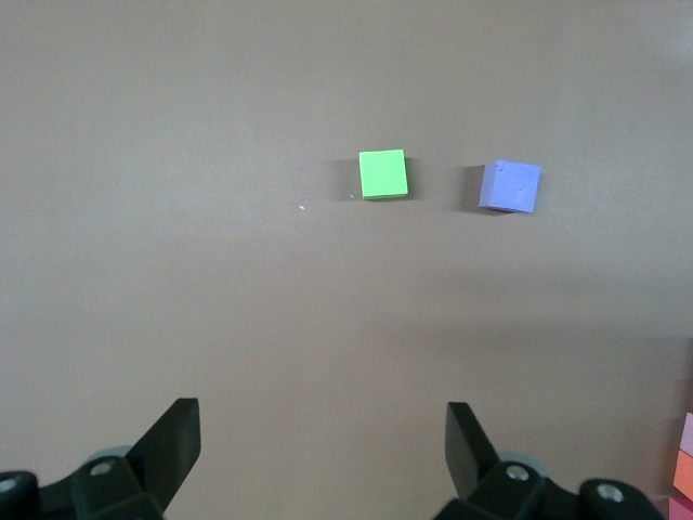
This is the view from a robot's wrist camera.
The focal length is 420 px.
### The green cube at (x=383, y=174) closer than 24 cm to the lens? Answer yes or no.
no

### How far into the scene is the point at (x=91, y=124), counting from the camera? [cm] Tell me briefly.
The point at (x=91, y=124) sits 63.1 cm from the camera.

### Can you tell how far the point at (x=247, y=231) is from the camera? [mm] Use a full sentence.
From the viewpoint of this photo, the point at (x=247, y=231) is 637 mm away.

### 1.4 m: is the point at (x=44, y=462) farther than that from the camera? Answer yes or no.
no

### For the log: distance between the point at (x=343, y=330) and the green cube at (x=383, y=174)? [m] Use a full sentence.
A straight line from the point at (x=343, y=330) to the green cube at (x=383, y=174) would be 0.242 m long.

